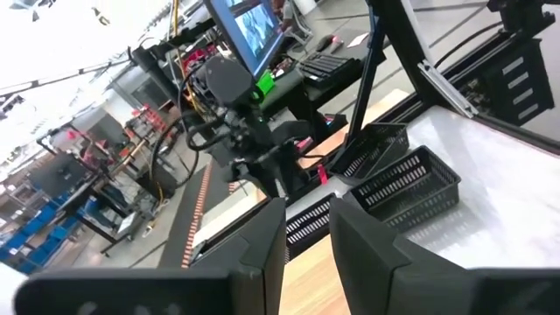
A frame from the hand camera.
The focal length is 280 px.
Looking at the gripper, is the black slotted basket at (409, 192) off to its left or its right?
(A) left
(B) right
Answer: B
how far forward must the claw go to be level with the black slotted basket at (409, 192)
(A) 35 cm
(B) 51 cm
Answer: A
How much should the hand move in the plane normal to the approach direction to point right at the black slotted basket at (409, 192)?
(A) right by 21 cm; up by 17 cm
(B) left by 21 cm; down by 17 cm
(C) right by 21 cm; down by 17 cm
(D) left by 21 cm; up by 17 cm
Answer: C
